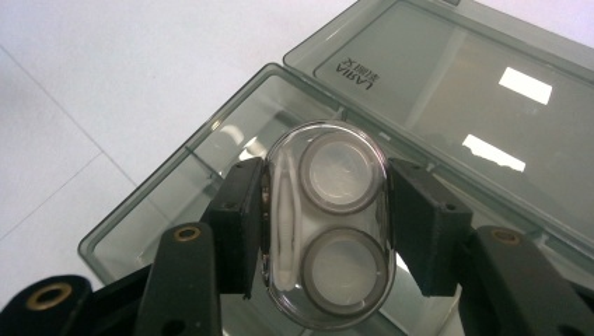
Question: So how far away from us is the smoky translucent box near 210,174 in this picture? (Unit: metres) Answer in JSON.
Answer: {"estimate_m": 0.185}

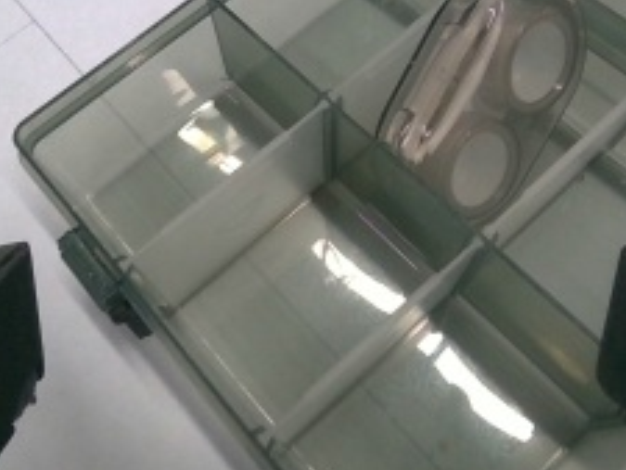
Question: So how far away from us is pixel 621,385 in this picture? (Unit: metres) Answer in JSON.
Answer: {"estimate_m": 0.094}

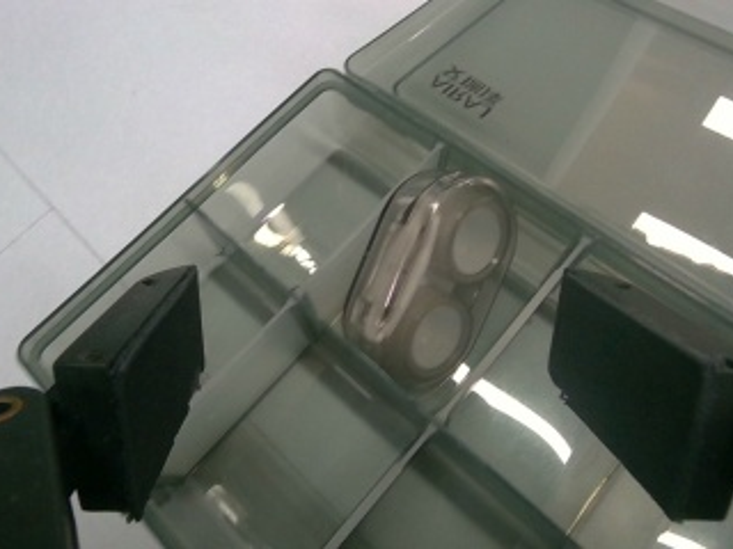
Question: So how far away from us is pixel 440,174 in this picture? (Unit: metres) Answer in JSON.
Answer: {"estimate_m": 0.138}

